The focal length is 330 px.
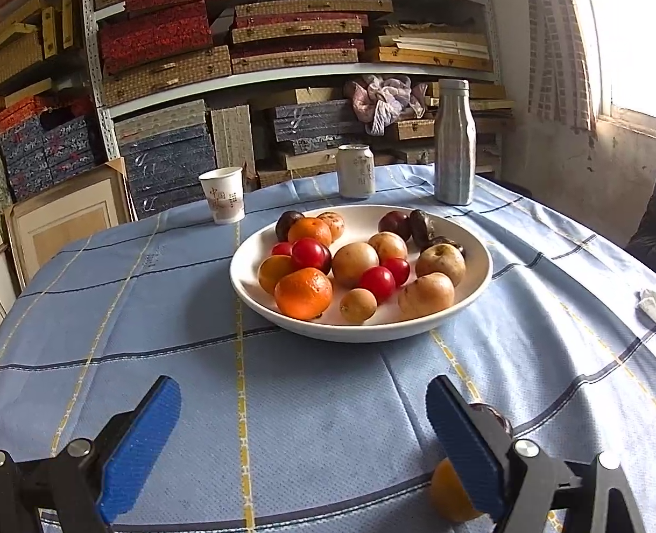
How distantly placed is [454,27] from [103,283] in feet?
6.024

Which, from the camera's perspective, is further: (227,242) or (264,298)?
(227,242)

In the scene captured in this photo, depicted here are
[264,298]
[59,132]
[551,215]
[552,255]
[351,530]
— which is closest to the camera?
[351,530]

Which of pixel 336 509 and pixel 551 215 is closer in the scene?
pixel 336 509

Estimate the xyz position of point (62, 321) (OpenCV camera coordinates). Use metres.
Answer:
(-0.317, 0.061, 0.299)

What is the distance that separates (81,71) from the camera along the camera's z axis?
112.2 centimetres

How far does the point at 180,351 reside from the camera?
0.844 feet

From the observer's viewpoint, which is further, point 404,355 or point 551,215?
point 551,215

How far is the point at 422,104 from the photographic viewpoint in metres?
1.306

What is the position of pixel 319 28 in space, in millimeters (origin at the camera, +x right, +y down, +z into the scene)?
(-13, -964, 1087)

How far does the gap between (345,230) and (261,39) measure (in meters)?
1.104

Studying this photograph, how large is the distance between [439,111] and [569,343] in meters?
0.401

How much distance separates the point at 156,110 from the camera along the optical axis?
1.108 m

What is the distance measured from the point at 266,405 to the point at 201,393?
0.052m

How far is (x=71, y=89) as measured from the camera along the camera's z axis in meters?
1.123

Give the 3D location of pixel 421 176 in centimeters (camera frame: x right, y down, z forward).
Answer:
(19.5, -18.9, 65.6)

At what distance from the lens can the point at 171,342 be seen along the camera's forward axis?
0.268 metres

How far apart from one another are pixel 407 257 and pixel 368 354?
147 millimetres

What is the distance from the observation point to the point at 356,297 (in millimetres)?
254

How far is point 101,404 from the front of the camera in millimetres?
200

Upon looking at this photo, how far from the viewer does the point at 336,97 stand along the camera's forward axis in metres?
1.395

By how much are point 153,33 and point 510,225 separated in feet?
4.160

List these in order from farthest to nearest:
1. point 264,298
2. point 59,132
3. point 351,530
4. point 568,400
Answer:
1. point 59,132
2. point 264,298
3. point 568,400
4. point 351,530
